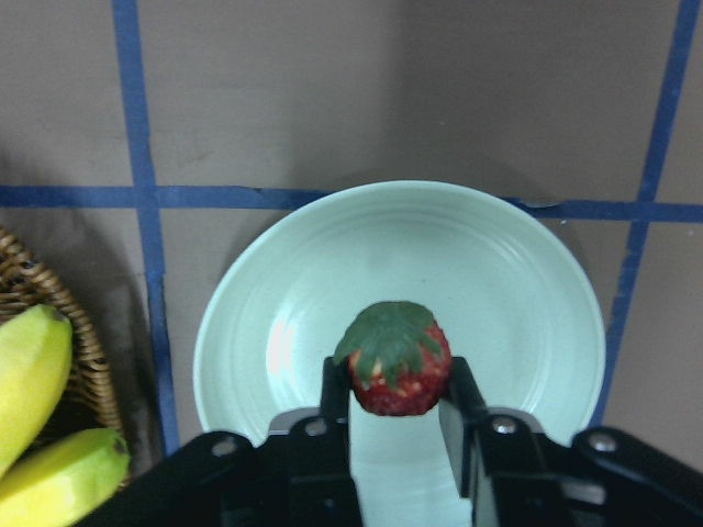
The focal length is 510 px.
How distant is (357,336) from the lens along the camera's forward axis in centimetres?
15.5

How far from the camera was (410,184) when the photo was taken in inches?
8.35

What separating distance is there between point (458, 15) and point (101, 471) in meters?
0.238

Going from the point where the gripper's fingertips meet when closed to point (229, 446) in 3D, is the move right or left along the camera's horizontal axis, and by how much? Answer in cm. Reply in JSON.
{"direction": "left", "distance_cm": 3.8}

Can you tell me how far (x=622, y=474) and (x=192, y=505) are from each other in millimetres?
79

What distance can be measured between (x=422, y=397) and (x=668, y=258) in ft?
0.619

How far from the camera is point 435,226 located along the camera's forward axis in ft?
0.765

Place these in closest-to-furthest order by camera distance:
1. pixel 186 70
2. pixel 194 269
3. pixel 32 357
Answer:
1. pixel 32 357
2. pixel 186 70
3. pixel 194 269

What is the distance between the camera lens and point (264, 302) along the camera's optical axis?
236 millimetres

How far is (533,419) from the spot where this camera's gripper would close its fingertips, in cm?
5.2

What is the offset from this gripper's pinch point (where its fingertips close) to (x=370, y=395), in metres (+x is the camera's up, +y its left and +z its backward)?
(0.001, 0.009, 0.017)

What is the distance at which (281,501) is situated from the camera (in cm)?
8.1

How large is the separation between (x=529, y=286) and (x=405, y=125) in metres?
0.096

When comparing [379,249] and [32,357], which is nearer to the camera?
[32,357]

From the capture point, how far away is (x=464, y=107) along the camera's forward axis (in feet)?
0.746

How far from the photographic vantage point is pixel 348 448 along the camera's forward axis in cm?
12.4

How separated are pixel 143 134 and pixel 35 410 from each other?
117 millimetres

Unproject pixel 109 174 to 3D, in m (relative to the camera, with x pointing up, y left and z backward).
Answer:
(0.038, 0.110, -0.224)

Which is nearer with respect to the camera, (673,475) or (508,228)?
(673,475)

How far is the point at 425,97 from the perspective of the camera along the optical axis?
0.736ft

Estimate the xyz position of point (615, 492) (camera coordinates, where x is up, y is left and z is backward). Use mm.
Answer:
(-44, -48, -97)

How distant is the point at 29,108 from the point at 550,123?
0.740 ft

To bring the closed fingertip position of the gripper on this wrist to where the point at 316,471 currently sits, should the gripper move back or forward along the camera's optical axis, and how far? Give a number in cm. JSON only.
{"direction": "back", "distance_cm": 6.5}

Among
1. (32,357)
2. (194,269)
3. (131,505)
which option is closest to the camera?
(131,505)

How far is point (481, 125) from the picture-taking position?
23.1cm

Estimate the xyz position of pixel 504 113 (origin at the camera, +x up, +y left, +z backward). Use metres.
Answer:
(0.066, -0.065, -0.230)

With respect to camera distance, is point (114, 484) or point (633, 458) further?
point (114, 484)
